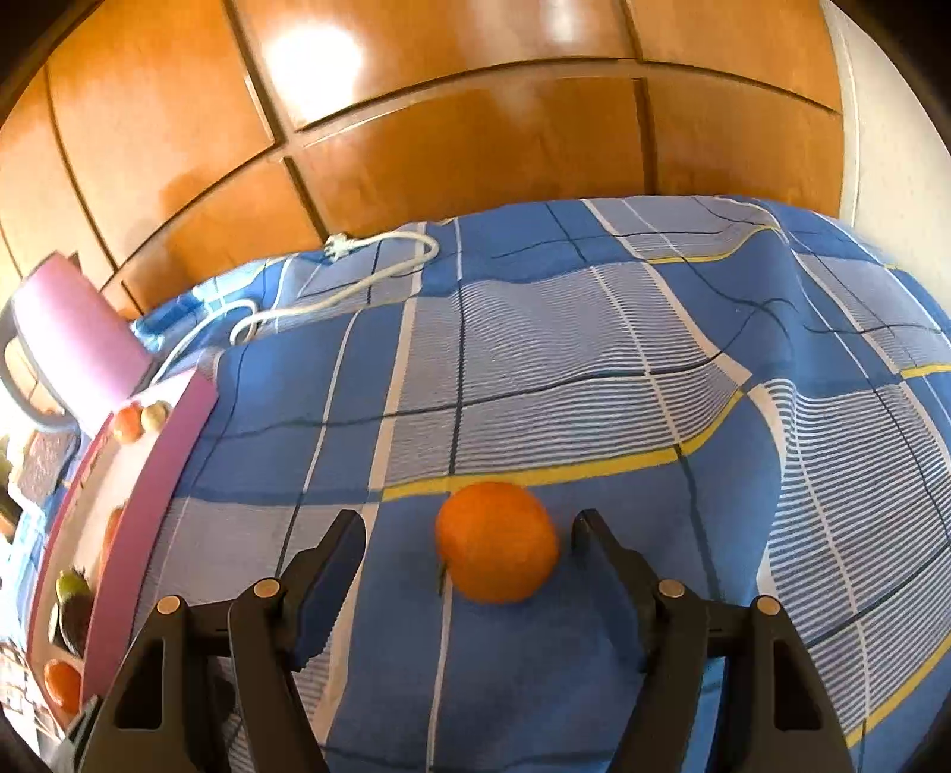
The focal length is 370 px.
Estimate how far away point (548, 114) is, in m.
0.277
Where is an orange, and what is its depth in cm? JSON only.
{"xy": [497, 540], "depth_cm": 10.2}
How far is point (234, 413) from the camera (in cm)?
22.4
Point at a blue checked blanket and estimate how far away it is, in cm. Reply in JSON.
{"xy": [728, 377], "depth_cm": 13.2}
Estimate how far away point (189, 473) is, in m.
0.194
